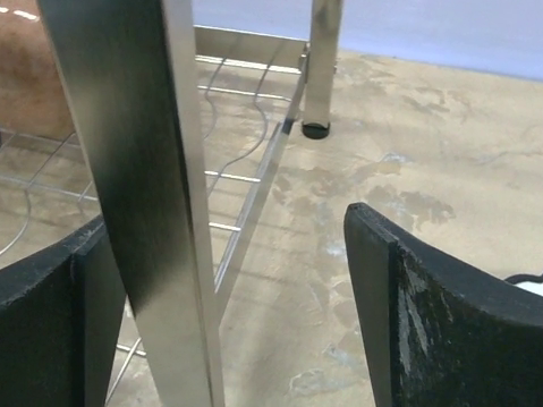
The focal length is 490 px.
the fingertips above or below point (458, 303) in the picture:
above
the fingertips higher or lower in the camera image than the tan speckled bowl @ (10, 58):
lower
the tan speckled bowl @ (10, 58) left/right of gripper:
left
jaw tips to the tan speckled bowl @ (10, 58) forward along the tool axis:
0.136 m
